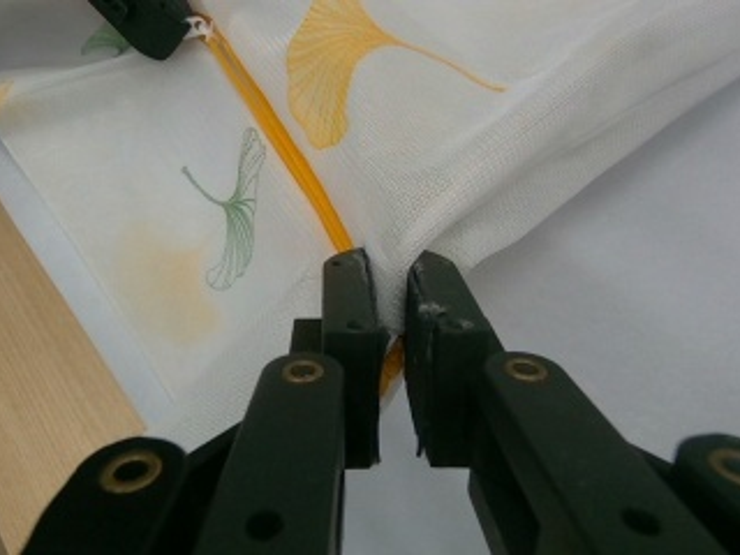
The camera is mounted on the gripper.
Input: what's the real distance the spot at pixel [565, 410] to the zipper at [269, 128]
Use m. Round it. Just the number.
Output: 0.16
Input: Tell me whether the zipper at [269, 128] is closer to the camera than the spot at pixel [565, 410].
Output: no
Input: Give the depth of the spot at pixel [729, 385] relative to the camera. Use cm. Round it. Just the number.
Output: 13
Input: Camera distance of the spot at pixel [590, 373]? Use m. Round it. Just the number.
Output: 0.14
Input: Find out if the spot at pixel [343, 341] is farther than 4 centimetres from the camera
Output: yes
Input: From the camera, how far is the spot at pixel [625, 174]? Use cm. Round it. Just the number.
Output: 16
